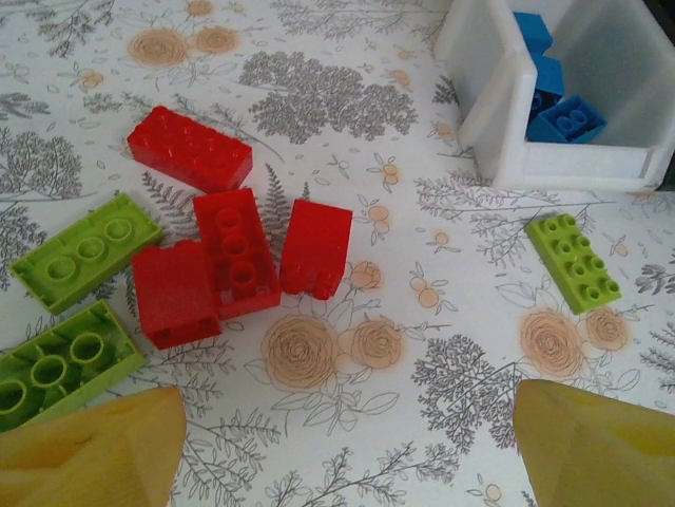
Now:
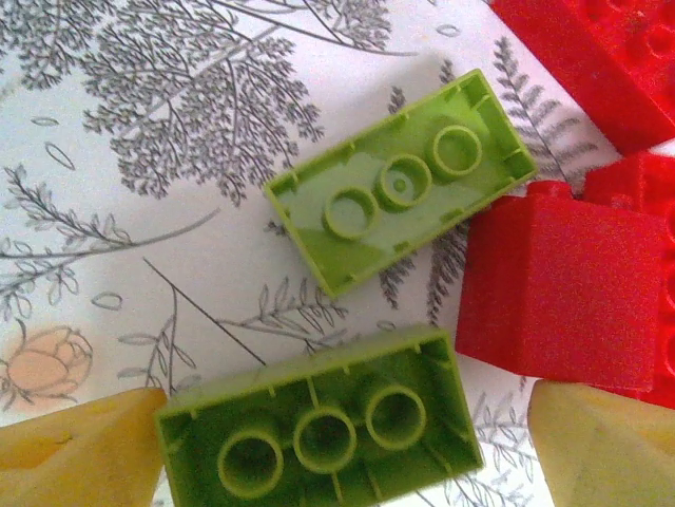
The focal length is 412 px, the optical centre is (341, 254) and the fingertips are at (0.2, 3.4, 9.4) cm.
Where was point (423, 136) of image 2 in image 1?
[99, 227]
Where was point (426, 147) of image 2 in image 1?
[101, 231]
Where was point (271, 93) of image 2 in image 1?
[18, 232]
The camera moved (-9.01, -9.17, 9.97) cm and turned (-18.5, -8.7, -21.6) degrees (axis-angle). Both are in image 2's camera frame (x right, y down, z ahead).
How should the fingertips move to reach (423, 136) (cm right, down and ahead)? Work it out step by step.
Match in image 1: (99, 227)
Lens distortion: small
Corrected for the turn = (99, 227) rotated by (18.5, 8.7, 21.6) degrees = (207, 13)
Disparity in x = 207 - 423 = -216 px
Pixels from centre = 207 - 341 = -134 px
Depth = (focal length · move right - pixels from centre · move ahead) / disparity = (412 · (-9.01) - (-134) · 9.97) / (-216) = (-3712.12 - (-1335.98)) / (-216) = -2376.14 / (-216) = 11.0 cm
Right of the camera = (x - centre x) · depth / focal length = (423 - 341) · 11.0 / 412 = 2.2 cm
Down from the camera = (y - centre y) · depth / focal length = (136 - 254) · 11.0 / 412 = -3.2 cm
From the fingertips = (right, down, depth) - fingertips = (2.2, -3.2, 11.0) - (0.2, 3.4, 9.4) = (2.0, -6.6, 1.6) cm
Between the fingers? no
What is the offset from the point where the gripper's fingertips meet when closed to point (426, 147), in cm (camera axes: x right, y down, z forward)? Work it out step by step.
Match in image 1: (101, 231)
Lens distortion: small
Corrected for the turn = (101, 231) rotated by (18.5, 8.7, 21.6) degrees = (208, 19)
Disparity in x = 208 - 426 = -218 px
Pixels from centre = 208 - 341 = -133 px
Depth = (focal length · move right - pixels from centre · move ahead) / disparity = (412 · (-9.01) - (-133) · 9.97) / (-218) = (-3712.12 - (-1326.01)) / (-218) = -2386.11 / (-218) = 10.9 cm
Right of the camera = (x - centre x) · depth / focal length = (426 - 341) · 10.9 / 412 = 2.2 cm
Down from the camera = (y - centre y) · depth / focal length = (147 - 254) · 10.9 / 412 = -2.8 cm
From the fingertips = (right, down, depth) - fingertips = (2.2, -2.8, 10.9) - (0.2, 3.4, 9.4) = (2.0, -6.2, 1.5) cm
Between the fingers? no
